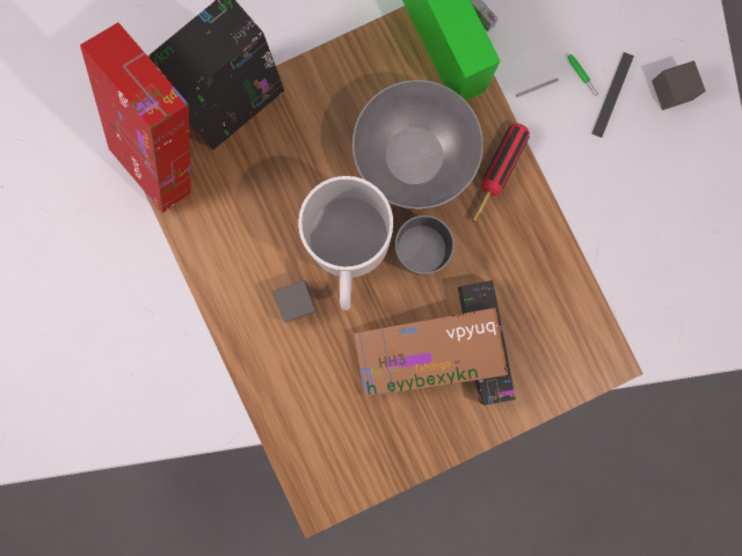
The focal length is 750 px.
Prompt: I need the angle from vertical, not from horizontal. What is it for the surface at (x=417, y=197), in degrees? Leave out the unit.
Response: 45

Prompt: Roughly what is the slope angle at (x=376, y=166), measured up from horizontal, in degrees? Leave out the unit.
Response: 40

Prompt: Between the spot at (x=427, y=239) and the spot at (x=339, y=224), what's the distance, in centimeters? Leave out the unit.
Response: 10

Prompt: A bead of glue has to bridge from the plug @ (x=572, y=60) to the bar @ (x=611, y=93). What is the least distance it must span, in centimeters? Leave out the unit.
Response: 1

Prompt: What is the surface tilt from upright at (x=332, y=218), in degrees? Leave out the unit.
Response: 90

